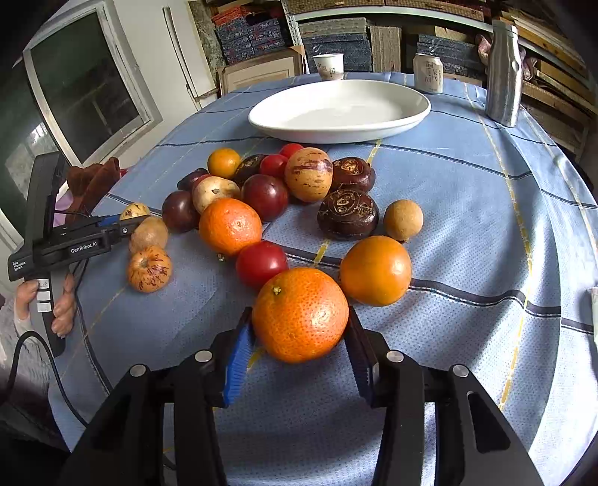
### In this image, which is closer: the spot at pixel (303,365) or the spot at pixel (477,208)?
spot at pixel (303,365)

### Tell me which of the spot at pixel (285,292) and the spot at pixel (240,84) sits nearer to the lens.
spot at pixel (285,292)

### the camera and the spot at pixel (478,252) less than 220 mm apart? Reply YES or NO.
YES

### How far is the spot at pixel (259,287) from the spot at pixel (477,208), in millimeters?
184

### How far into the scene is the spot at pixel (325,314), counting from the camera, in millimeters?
93

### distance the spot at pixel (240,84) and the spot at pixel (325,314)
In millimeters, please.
1647

